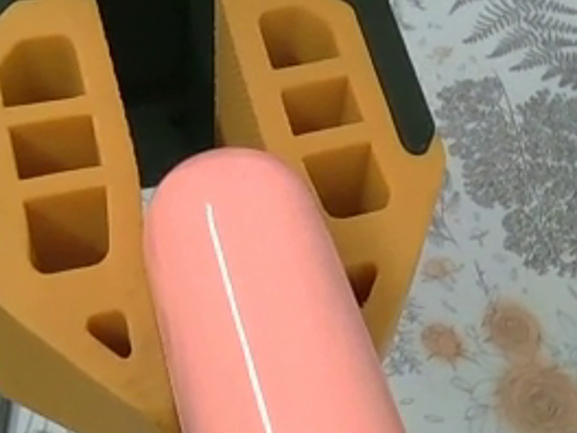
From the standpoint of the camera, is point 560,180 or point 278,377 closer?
point 278,377

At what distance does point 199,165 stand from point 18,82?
36 millimetres

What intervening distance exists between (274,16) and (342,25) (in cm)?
1.0

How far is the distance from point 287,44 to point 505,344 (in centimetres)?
34.7

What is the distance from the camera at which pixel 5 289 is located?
106 mm

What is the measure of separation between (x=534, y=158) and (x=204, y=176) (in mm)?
456

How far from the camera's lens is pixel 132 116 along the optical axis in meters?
0.169

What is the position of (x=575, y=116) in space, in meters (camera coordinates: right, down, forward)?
(0.182, -0.063, 0.549)

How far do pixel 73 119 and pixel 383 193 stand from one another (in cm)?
4.4

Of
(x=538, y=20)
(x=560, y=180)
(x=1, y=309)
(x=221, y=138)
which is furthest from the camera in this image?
(x=538, y=20)

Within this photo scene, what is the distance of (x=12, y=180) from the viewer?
11.1cm

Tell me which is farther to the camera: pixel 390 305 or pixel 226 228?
pixel 390 305

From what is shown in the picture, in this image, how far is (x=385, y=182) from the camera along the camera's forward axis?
0.121 m

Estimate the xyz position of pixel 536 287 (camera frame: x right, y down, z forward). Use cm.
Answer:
(13.4, 3.8, 46.8)

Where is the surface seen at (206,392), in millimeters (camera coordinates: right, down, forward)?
(-8, 18, 88)

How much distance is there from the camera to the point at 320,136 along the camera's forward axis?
12.1cm

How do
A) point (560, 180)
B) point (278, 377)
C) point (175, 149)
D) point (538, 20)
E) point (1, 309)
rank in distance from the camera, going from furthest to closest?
point (538, 20), point (560, 180), point (175, 149), point (1, 309), point (278, 377)

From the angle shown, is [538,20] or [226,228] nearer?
[226,228]

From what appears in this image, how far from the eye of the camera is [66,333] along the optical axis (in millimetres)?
105

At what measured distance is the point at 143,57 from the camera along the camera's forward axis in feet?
0.527

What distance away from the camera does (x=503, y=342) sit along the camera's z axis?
447 millimetres

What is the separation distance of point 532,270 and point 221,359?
1.354 ft

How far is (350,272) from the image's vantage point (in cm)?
11.7
